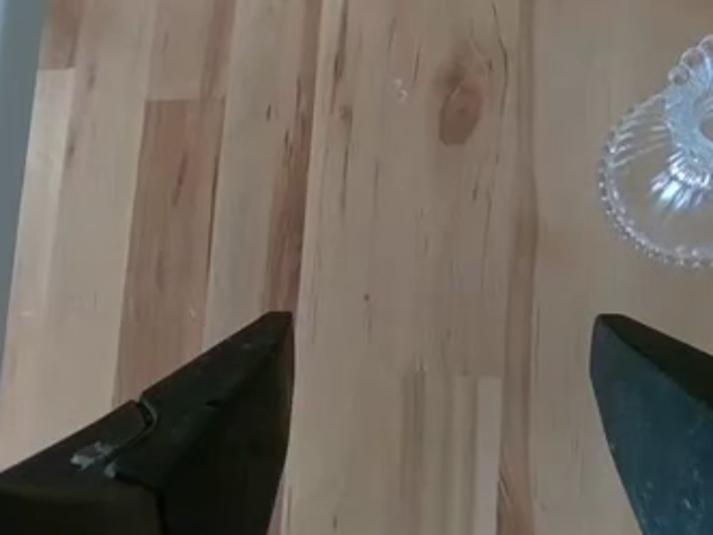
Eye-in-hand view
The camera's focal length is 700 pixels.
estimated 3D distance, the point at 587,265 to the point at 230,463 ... 21.5 cm
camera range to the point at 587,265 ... 26.4 cm
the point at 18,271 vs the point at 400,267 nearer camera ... the point at 400,267
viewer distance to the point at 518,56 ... 28.1 cm
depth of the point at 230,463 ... 7.7 cm
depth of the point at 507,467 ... 26.7 cm
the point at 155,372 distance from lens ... 32.0 cm
